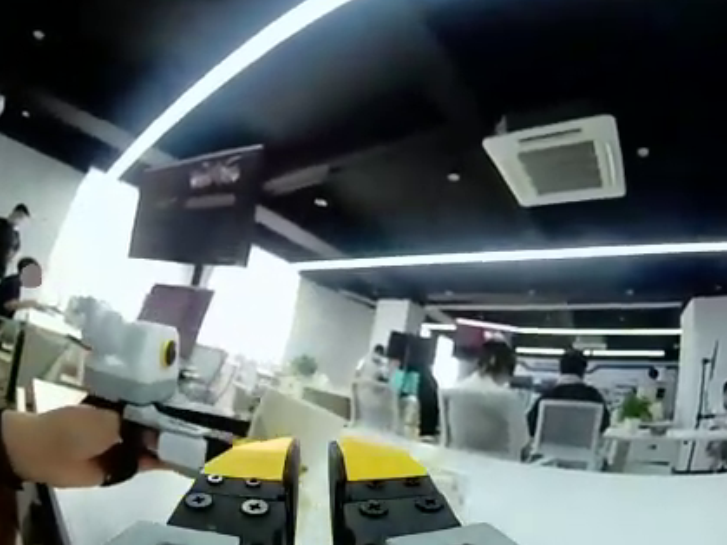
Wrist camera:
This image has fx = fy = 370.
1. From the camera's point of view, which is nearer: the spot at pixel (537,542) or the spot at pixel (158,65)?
The spot at pixel (537,542).
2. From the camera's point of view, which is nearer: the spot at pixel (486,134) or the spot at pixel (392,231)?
The spot at pixel (486,134).
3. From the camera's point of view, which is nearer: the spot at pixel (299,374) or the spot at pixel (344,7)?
The spot at pixel (344,7).
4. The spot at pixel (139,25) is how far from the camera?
189 cm.
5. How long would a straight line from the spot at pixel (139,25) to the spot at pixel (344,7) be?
155 cm.
